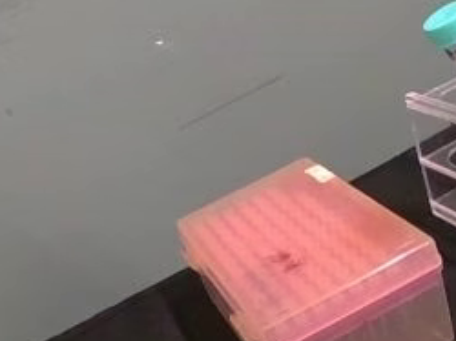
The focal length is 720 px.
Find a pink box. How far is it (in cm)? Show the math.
Pixel: (329, 287)
Edge pixels: (233, 325), (413, 228)
Size in pixels = √((413 - 233)² + (325 - 228)²) = 204 px
Actual size ≈ 8.8 cm
Depth = focal length · actual size / size in pixels = 720 · 8.8 / 204 = 31.1 cm
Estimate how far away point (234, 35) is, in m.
0.724
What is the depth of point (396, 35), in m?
0.782
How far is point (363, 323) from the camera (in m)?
0.298
